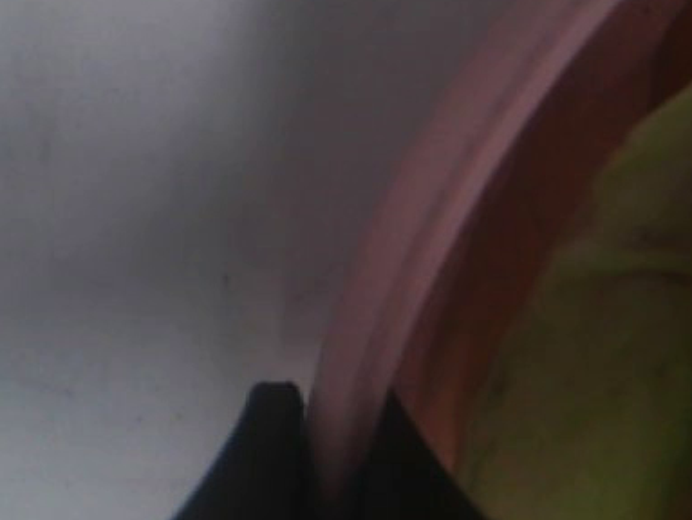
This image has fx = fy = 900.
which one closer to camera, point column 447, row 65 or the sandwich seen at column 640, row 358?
The sandwich seen at column 640, row 358.
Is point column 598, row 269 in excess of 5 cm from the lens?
Yes.
